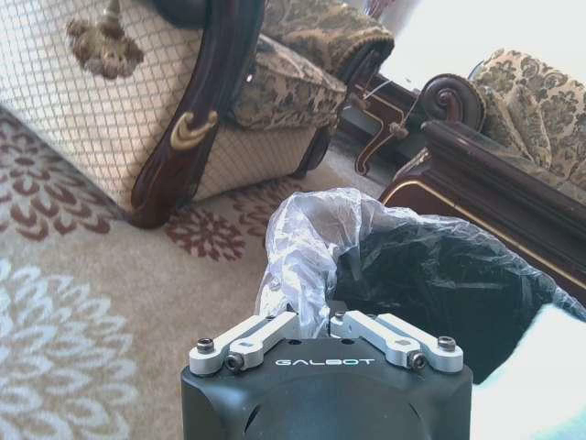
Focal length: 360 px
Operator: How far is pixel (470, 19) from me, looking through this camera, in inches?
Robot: 88.3 inches
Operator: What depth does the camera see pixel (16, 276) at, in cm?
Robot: 60.0 centimeters
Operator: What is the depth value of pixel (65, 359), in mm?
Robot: 529 millimeters
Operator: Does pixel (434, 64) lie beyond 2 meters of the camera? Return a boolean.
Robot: True
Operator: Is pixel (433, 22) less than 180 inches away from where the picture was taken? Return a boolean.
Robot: True
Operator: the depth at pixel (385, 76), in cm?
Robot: 180.3 centimeters
